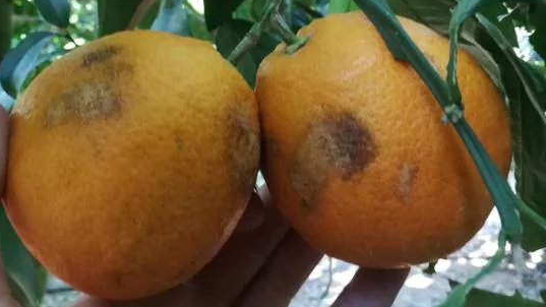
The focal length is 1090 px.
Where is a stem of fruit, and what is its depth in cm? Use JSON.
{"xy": [246, 43], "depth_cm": 34.1}
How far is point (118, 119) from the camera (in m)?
0.312
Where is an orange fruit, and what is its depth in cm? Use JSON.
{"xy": [132, 163], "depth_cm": 30.8}
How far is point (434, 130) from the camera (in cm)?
30.9
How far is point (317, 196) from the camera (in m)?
0.318
